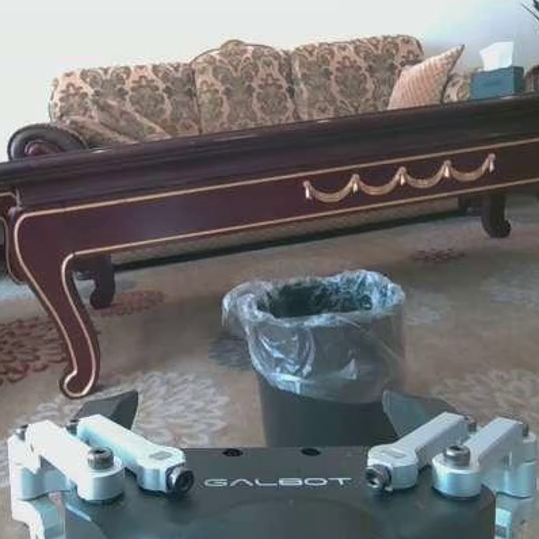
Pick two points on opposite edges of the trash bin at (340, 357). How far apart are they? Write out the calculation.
Real size ≈ 20.6 cm
Endpoints: (249, 357), (404, 357)
Apparent size = 404 − 249 = 155 px
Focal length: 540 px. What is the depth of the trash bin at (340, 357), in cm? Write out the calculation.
Distance from the camera = focal length × real size / apparent size = 540 × 20.6 / 155 = 71.8 cm
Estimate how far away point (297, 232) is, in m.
2.415
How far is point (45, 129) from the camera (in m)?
2.169
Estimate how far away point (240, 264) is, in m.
2.196
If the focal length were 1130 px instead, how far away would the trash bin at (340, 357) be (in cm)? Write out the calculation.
Distance from the camera = focal length × real size / apparent size = 1130 × 20.6 / 155 = 150.2 cm
